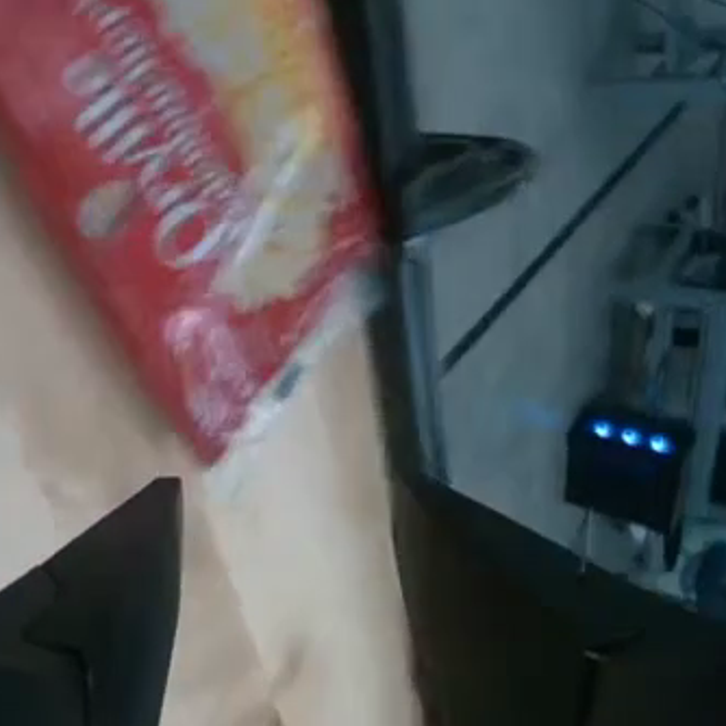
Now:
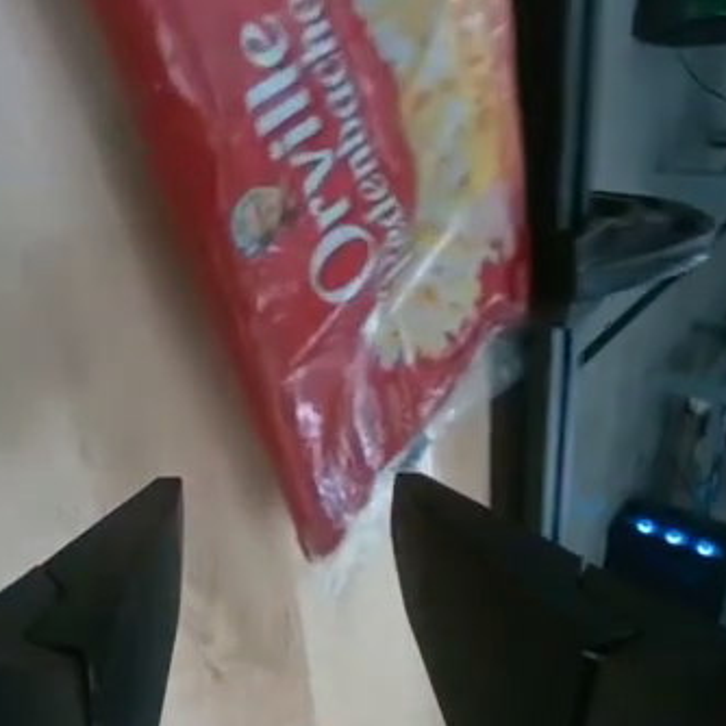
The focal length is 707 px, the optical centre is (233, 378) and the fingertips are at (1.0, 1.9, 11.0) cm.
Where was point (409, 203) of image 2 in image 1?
[240, 176]
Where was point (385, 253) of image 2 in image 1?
[223, 220]
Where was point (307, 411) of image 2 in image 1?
[174, 355]
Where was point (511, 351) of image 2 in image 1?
[371, 282]
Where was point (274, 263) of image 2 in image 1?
[122, 244]
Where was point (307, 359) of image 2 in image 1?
[166, 315]
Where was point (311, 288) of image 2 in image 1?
[159, 258]
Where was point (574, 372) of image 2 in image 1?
[452, 296]
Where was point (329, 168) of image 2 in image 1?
[161, 161]
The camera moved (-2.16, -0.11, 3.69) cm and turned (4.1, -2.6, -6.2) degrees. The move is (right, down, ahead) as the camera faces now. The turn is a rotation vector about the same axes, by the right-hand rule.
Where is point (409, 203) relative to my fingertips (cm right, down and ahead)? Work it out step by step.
Same point in image 1: (240, 176)
Lens distortion: small
With the camera's turn undone = (240, 176) rotated by (-4.1, 2.6, 6.2) degrees = (290, 233)
Parallax in x = 290 − 409 = -119 px
Pixels from centre = 290 − 233 = 57 px
Depth = (focal length × move right − pixels from centre × move ahead) ÷ parallax = (707 × (-2.16) − 57 × 3.69) ÷ (-119) = (-1527.12 − 210.33) ÷ (-119) = -1737.45 ÷ (-119) = 14.6 cm
Right of the camera = (x − centre x) × depth ÷ focal length = (409 − 233) × 14.6 ÷ 707 = 3.6 cm
Down from the camera = (y − centre y) × depth ÷ focal length = (203 − 378) × 14.6 ÷ 707 = -3.6 cm
Offset = (right, down, depth) − fingertips = (3.6, -3.6, 14.6) − (1.0, 1.9, 11.0) = (2.6, -5.5, 3.6) cm
Between the fingers? no
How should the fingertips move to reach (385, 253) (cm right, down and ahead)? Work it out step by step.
Same point in image 1: (223, 220)
Lens distortion: small
With the camera's turn undone = (223, 220) rotated by (-4.1, 2.6, 6.2) degrees = (269, 274)
Parallax in x = 269 − 385 = -116 px
Pixels from centre = 269 − 233 = 36 px
Depth = (focal length × move right − pixels from centre × move ahead) ÷ parallax = (707 × (-2.16) − 36 × 3.69) ÷ (-116) = (-1527.12 − 132.84) ÷ (-116) = -1659.96 ÷ (-116) = 14.3 cm
Right of the camera = (x − centre x) × depth ÷ focal length = (385 − 233) × 14.3 ÷ 707 = 3.1 cm
Down from the camera = (y − centre y) × depth ÷ focal length = (253 − 378) × 14.3 ÷ 707 = -2.5 cm
Offset = (right, down, depth) − fingertips = (3.1, -2.5, 14.3) − (1.0, 1.9, 11.0) = (2.1, -4.4, 3.3) cm
Between the fingers? no
